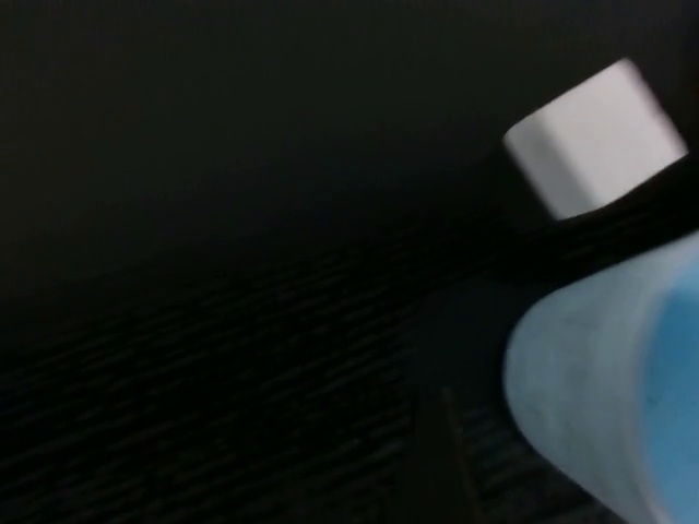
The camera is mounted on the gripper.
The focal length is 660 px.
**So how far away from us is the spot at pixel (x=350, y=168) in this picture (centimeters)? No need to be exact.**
24

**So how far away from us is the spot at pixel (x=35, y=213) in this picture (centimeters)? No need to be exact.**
22

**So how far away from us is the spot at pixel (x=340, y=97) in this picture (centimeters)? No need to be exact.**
24

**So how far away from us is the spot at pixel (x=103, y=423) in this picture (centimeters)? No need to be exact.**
21

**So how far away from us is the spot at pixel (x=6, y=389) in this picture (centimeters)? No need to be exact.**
20

